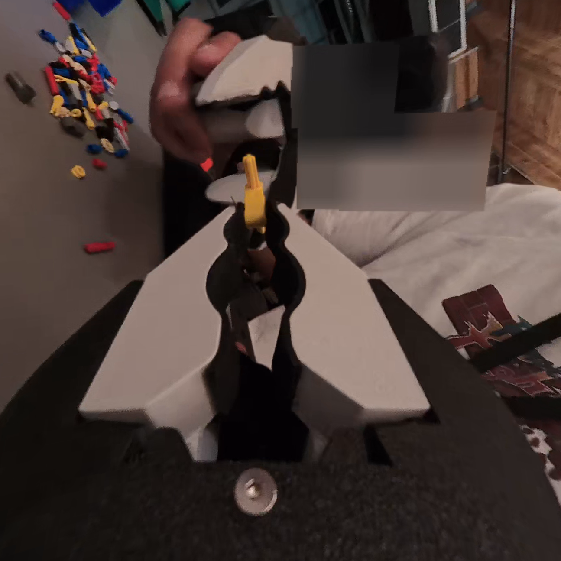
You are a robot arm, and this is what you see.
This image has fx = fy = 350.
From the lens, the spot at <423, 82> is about 209 mm away.
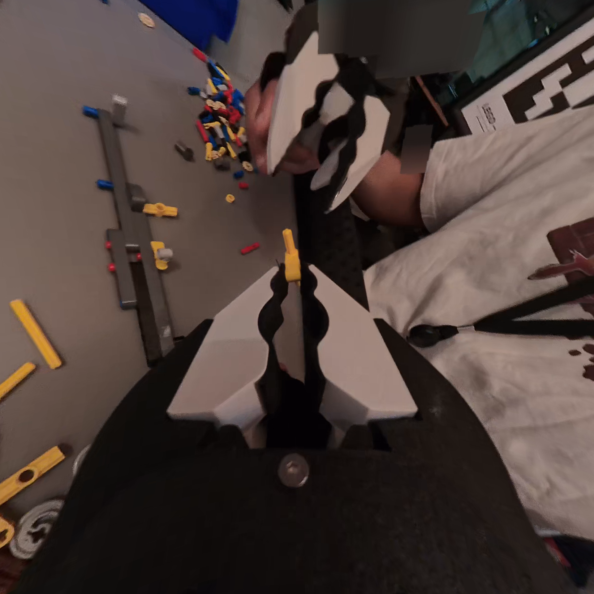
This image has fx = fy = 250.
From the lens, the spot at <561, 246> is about 249 mm away.
